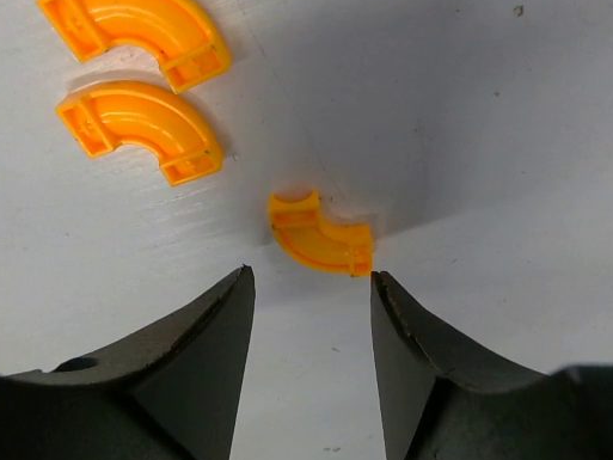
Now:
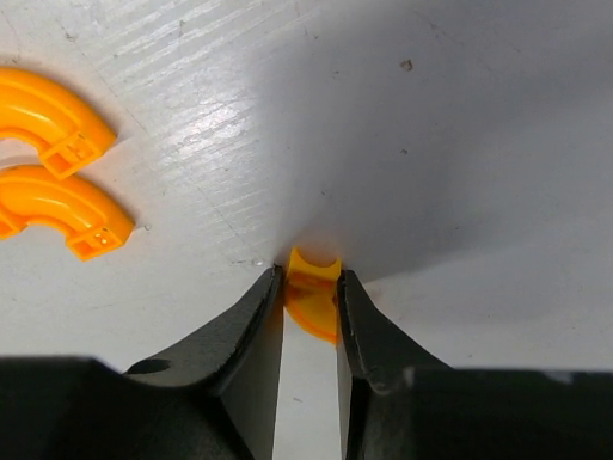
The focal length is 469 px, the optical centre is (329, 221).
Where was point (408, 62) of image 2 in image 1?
[520, 8]
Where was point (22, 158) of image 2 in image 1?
[126, 72]
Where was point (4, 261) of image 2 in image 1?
[69, 189]
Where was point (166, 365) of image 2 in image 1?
on the gripper
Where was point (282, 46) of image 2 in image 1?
out of view
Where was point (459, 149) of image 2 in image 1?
[543, 95]
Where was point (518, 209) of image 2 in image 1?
[577, 156]
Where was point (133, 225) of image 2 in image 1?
[223, 153]
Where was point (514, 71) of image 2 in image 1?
[604, 24]
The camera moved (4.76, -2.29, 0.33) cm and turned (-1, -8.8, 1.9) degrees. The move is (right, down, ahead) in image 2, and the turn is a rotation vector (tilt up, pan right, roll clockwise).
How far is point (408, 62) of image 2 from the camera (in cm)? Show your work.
Same point in image 1: (520, 8)
Lens distortion: small
Corrected for the turn = (520, 8) rotated by (1, 8.8, -1.9) degrees = (604, -27)
Disparity in x = 604 - 408 = 196 px
Pixels from centre = 604 - 329 = 275 px
Depth = (focal length * move right - pixels from centre * move ahead) / disparity = (469 * 4.76 - 275 * 0.33) / 196 = (2232.44 - 90.75) / 196 = 2141.69 / 196 = 10.9 cm
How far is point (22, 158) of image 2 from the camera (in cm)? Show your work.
Same point in image 1: (126, 72)
Lens distortion: small
Corrected for the turn = (126, 72) rotated by (1, 8.8, -1.9) degrees = (201, 76)
Disparity in x = 201 - 22 = 179 px
Pixels from centre = 201 - 329 = -128 px
Depth = (focal length * move right - pixels from centre * move ahead) / disparity = (469 * 4.76 - (-128) * 0.33) / 179 = (2232.44 - (-42.24)) / 179 = 2274.68 / 179 = 12.7 cm
